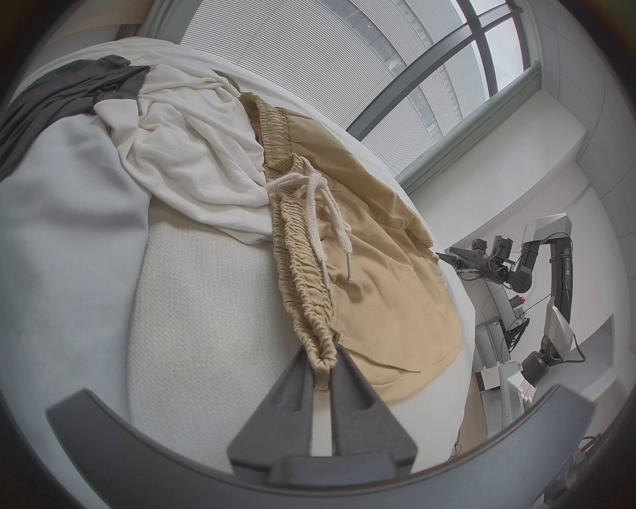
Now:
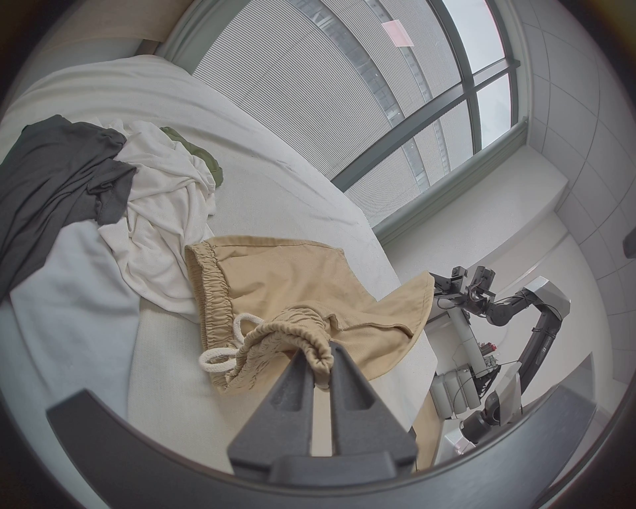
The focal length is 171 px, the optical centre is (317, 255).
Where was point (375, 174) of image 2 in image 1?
[385, 126]
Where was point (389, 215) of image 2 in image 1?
[403, 170]
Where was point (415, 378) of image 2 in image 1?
[465, 325]
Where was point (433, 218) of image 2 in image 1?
[449, 169]
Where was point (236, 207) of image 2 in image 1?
hidden
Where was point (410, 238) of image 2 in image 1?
[428, 192]
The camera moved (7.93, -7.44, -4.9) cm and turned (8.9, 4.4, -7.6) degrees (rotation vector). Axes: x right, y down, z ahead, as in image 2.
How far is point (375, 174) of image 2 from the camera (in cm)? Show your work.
In image 1: (385, 126)
Lens distortion: too large to triangulate
Depth ≈ 137.7 cm
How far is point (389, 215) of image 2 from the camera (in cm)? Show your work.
In image 1: (403, 170)
Lens distortion: too large to triangulate
Depth ≈ 182.3 cm
